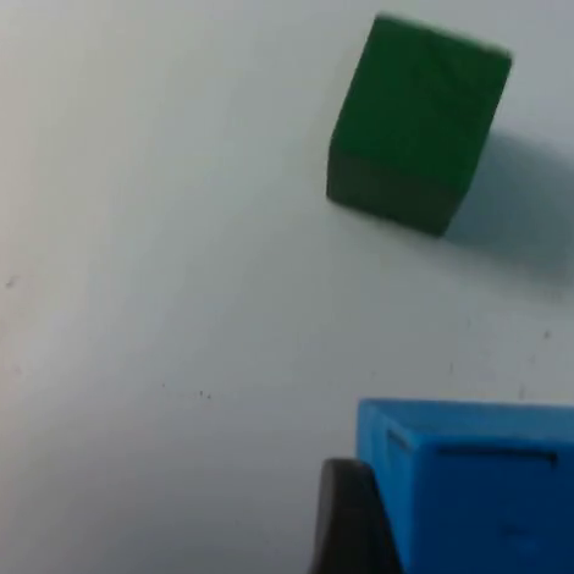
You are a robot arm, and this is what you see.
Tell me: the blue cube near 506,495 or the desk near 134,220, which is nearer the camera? the blue cube
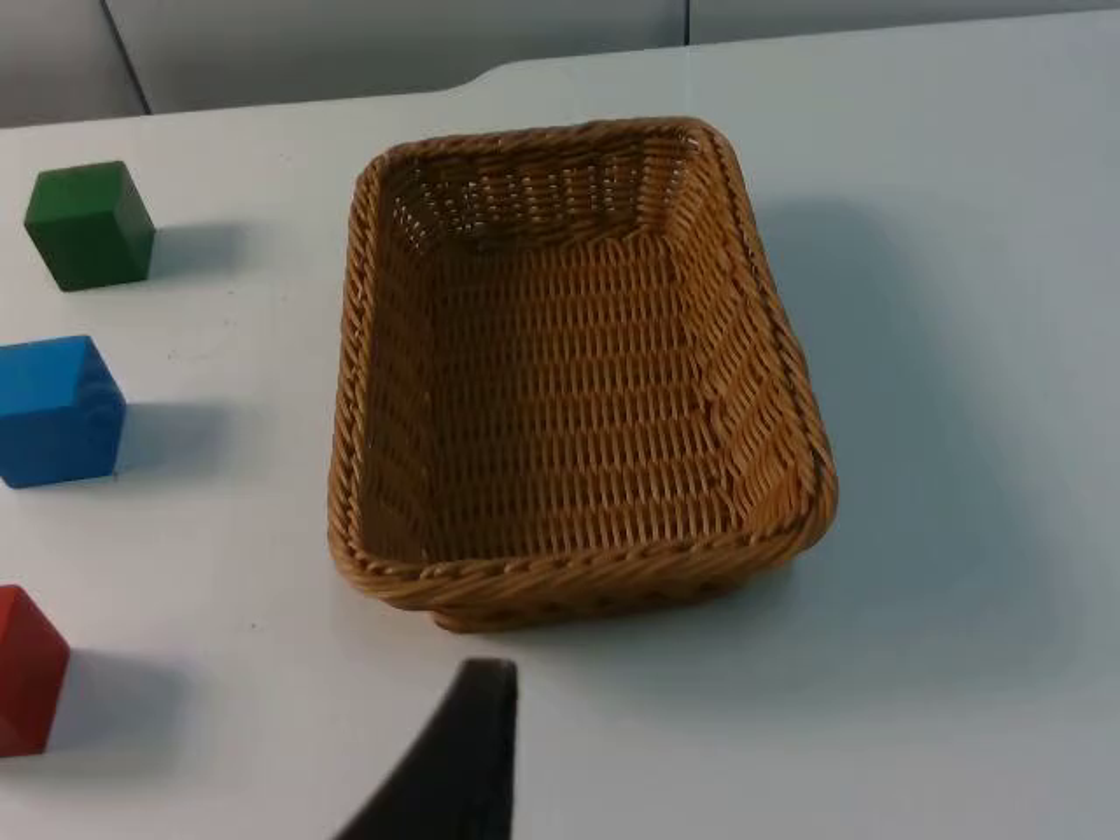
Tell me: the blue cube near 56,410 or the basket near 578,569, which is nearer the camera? the basket
